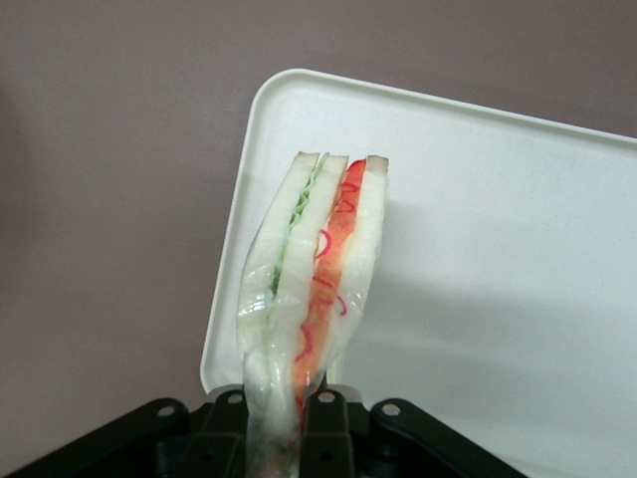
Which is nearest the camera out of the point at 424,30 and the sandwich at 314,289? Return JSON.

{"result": "sandwich at 314,289"}

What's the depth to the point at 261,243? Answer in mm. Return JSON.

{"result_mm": 152}

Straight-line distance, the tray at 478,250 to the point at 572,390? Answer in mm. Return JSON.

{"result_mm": 128}

